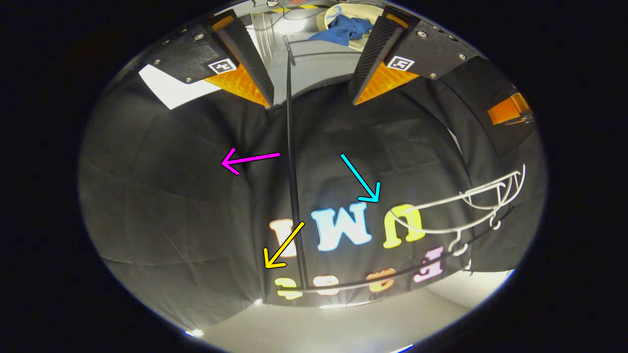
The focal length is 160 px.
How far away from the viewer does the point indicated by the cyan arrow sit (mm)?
904

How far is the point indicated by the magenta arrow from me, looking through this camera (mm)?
771

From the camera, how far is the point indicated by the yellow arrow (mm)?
885

